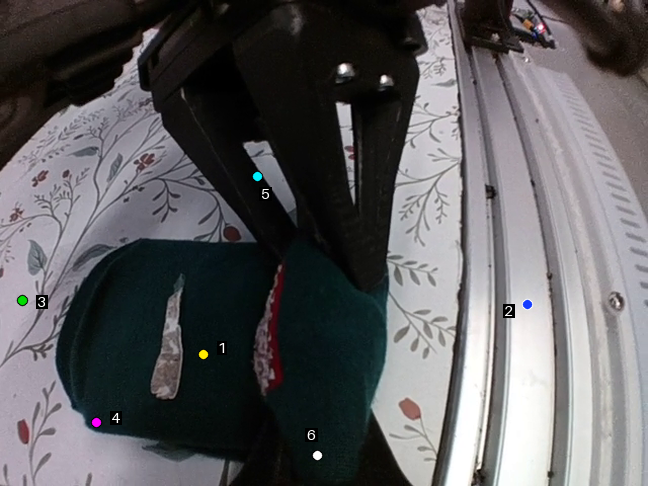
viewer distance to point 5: 10.5 cm.
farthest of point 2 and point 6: Point 2.
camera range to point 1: 10.9 cm.
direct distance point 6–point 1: 6.2 cm.
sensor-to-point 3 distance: 13.0 cm.
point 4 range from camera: 9.3 cm.
